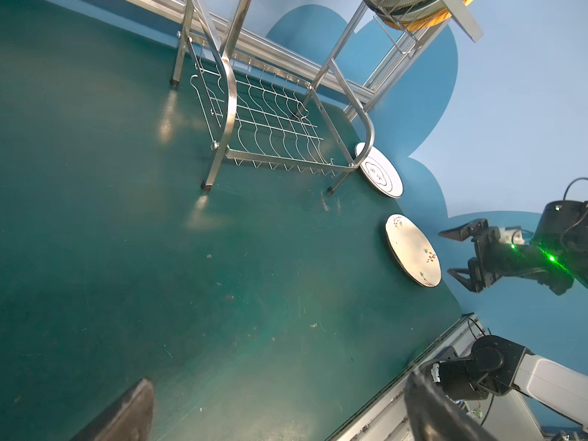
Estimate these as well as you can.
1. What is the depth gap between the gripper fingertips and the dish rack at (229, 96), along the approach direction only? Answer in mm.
267
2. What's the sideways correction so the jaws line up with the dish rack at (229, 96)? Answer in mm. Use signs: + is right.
-52
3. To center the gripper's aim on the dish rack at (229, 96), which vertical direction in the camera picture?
up
